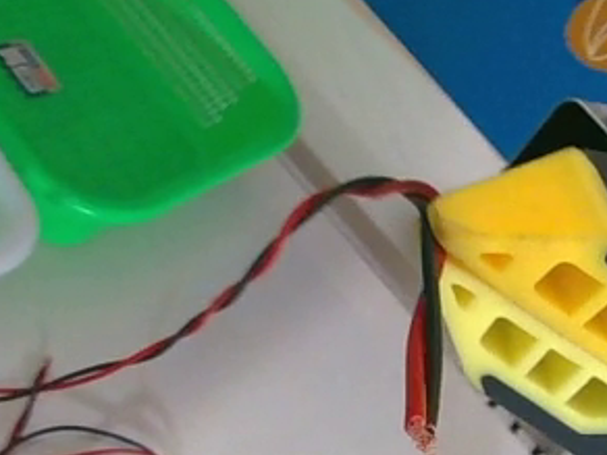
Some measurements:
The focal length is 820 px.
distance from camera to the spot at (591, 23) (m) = 0.660
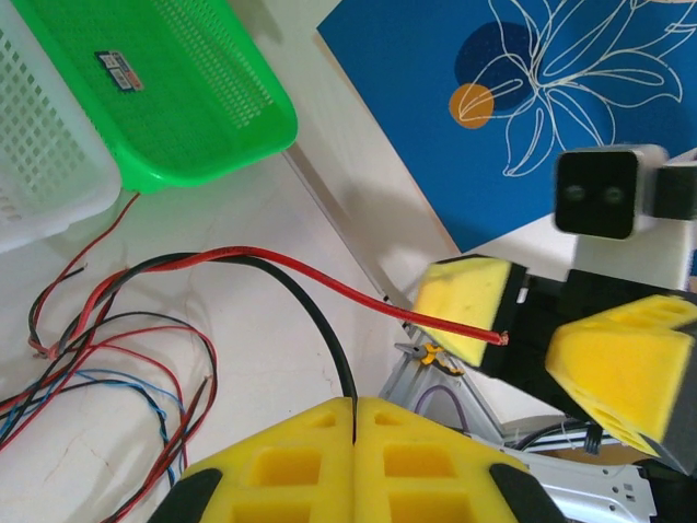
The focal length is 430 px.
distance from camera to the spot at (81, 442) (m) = 0.358
